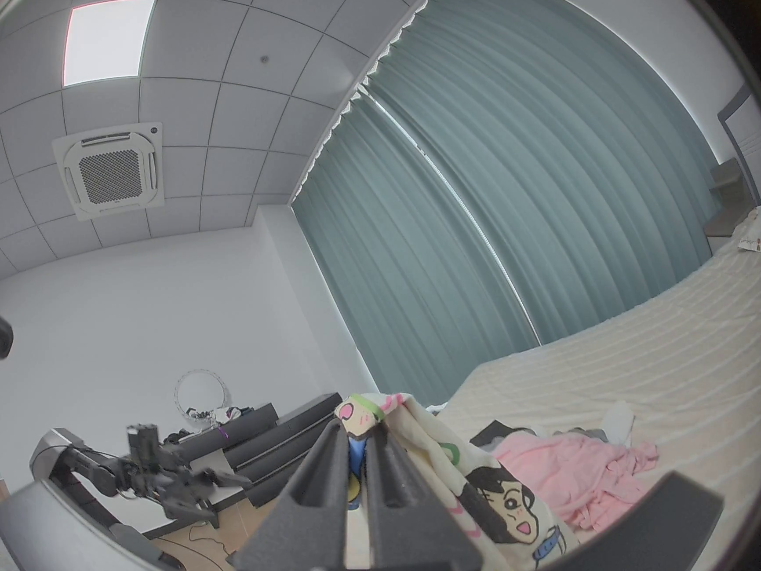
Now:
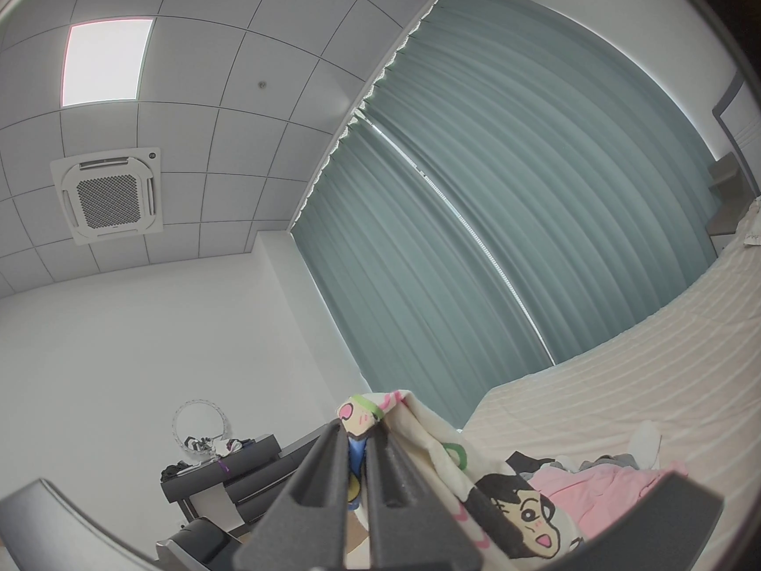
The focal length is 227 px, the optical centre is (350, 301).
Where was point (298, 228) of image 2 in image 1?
[298, 202]
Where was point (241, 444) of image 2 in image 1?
[240, 411]
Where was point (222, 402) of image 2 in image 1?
[222, 372]
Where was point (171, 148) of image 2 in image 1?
[172, 122]
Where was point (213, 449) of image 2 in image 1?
[214, 417]
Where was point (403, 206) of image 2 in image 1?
[403, 183]
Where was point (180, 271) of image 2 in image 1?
[181, 245]
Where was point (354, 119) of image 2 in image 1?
[357, 94]
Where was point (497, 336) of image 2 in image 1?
[489, 315]
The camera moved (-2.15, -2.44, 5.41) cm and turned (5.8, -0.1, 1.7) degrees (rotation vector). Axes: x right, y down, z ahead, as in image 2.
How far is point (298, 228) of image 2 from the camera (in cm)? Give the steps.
In image 1: (298, 202)
Lens distortion: small
With the camera's turn undone = (298, 202) rotated by (-5.8, 0.1, -1.7) degrees = (298, 230)
Parallax in y = 230 - 228 = 2 px, too small to triangulate
Estimated depth ≈ 282.0 cm
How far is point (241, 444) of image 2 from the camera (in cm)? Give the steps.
In image 1: (240, 411)
Lens distortion: too large to triangulate
Estimated depth ≈ 157.6 cm
